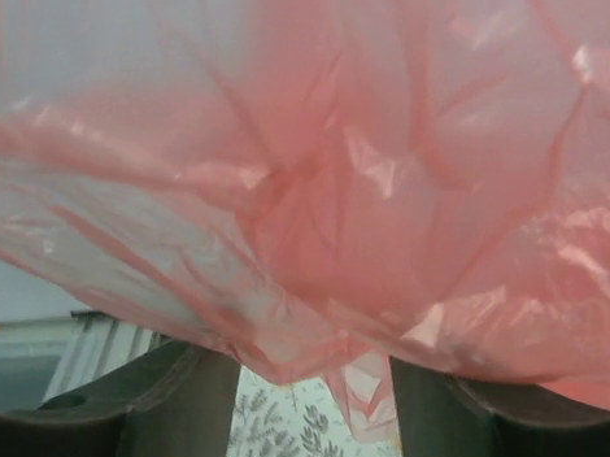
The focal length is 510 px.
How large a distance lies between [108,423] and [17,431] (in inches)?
0.65

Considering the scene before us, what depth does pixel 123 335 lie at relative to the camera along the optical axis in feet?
1.81

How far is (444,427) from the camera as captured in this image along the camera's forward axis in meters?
0.08

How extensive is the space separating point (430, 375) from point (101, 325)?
21.13 inches

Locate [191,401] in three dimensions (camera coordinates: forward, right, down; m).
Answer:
(0.091, -0.020, 0.031)

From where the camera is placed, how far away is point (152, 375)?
0.09 m

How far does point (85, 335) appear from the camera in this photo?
0.55 m

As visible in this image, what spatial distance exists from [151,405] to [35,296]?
55.0 cm

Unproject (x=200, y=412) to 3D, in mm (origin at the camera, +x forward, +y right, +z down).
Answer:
(97, -20, 35)

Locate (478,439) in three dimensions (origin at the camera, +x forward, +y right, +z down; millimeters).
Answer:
(64, 22, 27)

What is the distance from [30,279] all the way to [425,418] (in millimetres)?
540

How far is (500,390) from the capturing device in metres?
0.08

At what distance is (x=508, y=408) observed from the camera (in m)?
0.07

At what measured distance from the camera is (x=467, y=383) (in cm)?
8.5

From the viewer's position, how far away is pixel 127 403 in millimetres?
74

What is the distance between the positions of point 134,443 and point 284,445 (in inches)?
16.06

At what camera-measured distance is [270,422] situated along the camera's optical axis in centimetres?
45.7

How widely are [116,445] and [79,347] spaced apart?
53.8cm
